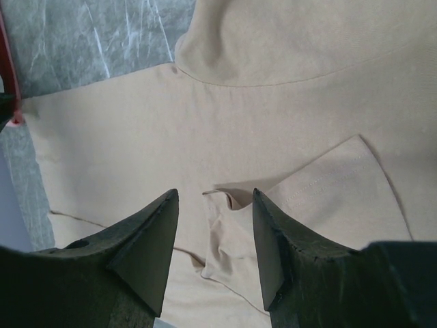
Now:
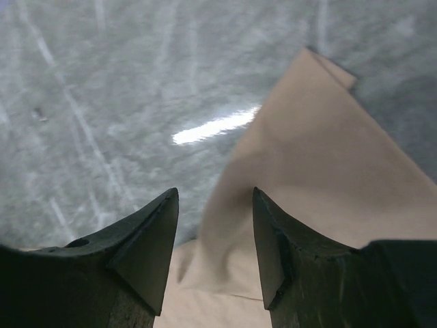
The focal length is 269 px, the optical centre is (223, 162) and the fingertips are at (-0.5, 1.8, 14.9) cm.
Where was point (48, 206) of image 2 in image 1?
[92, 36]
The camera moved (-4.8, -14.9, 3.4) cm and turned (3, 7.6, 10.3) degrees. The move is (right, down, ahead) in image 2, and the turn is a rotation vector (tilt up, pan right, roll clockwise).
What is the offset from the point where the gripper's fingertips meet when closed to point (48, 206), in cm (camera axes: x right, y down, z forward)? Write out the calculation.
In image 1: (92, 36)
Lens distortion: small
Corrected for the turn = (92, 36) rotated by (-3, -7.6, -10.3) degrees = (27, 73)
Disparity in y = 73 - 206 = -133 px
Pixels from centre = 73 - 162 = -89 px
Depth = (focal length × move down - pixels from centre × move ahead) / disparity = (269 × (-14.9) - (-89) × 3.4) / (-133) = (-4008.1 - (-302.6)) / (-133) = -3705.5 / (-133) = 27.9 cm
Right of the camera ≈ -18.4 cm
Down from the camera ≈ 4.6 cm
From the fingertips = (right, down, depth) - fingertips = (-18.4, 4.6, 27.9) - (-0.5, 1.8, 14.9) = (-17.9, 2.8, 13.0) cm
If I closed now, would that point be between the fingertips? no
